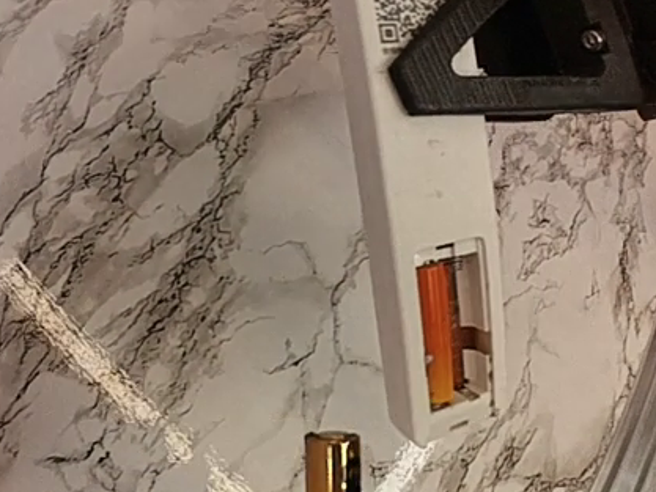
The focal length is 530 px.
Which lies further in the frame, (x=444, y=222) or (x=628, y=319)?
(x=628, y=319)

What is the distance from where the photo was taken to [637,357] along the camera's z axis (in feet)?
1.077

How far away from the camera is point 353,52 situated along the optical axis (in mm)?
133

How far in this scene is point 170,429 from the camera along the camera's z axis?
221 millimetres

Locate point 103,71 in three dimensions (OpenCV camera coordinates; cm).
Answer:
(-12.7, -9.9, 27.2)

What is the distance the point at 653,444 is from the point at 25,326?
1.287ft

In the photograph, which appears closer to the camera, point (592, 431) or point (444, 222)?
point (444, 222)

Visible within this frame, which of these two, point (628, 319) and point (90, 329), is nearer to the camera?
point (90, 329)

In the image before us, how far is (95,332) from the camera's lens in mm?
225

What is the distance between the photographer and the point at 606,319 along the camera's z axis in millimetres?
329

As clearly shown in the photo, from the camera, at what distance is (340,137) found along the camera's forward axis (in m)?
0.308

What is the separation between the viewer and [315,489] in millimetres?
90

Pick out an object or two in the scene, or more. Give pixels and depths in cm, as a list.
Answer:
- remote (406, 151): 13.5 cm

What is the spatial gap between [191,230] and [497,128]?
8.83 inches

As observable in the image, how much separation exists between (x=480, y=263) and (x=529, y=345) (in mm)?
178

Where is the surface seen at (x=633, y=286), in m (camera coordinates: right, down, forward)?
(0.227, 0.030, 0.350)

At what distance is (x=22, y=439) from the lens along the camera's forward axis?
197 millimetres

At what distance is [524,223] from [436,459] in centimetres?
16.4
